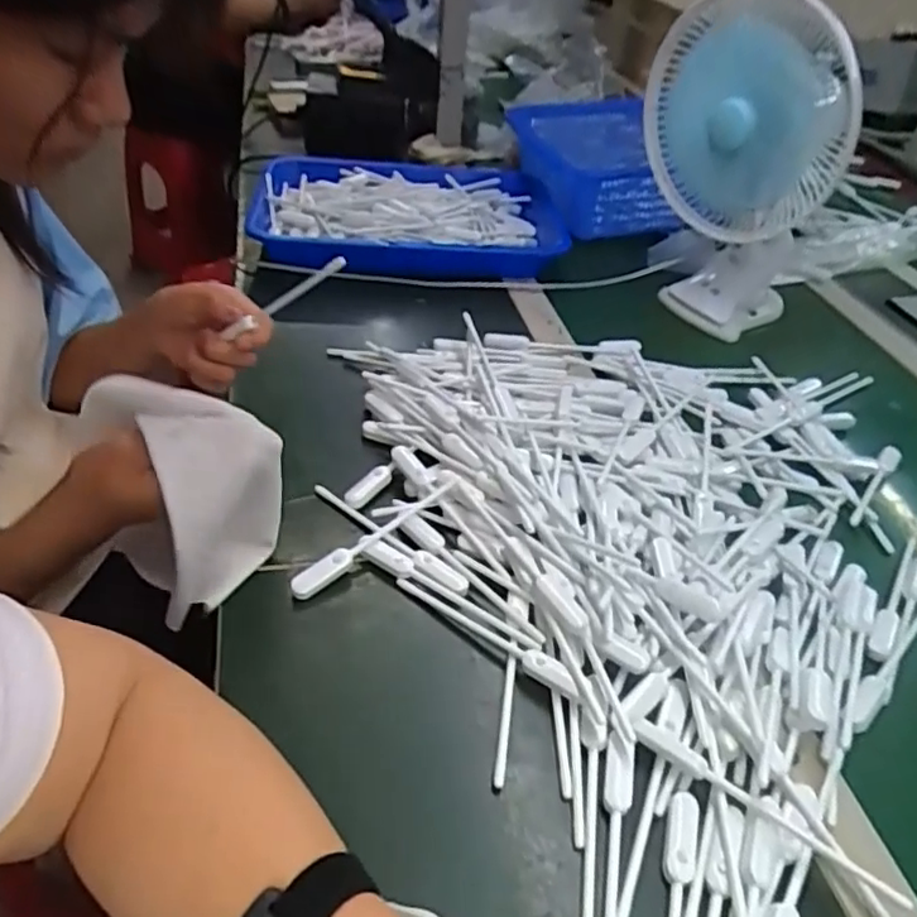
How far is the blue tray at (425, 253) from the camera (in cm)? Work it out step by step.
Edge pixels: (245, 216), (571, 237)
Real size ≈ 41.7 cm
Size in pixels = √((571 − 245)² + (237 − 216)²) = 327 px
Focal length ≈ 740 px
Distance = focal length × real size / size in pixels = 740 × 41.7 / 327 = 94.4 cm
